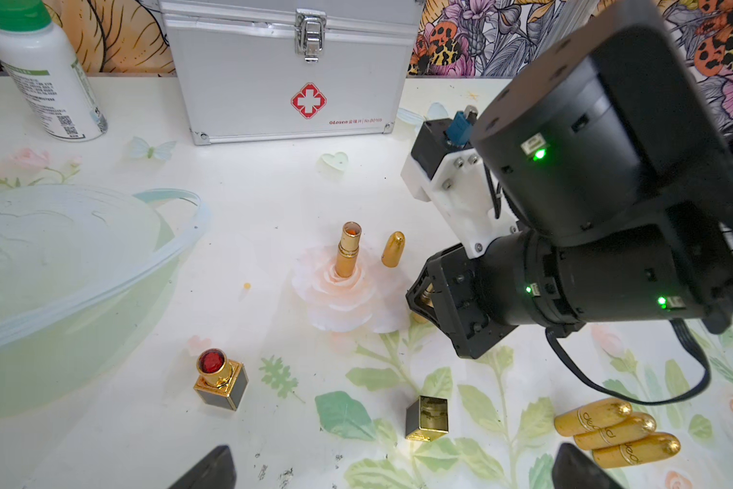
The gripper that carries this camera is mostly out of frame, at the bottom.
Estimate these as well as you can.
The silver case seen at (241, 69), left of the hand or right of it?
Left.

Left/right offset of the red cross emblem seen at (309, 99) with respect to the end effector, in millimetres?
Left: 103 millimetres.

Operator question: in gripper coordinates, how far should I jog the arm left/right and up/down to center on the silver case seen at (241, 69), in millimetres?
Left: 156 millimetres and up: 117 millimetres.

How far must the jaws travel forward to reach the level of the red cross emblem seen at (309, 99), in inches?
Roughly 14.5 inches.

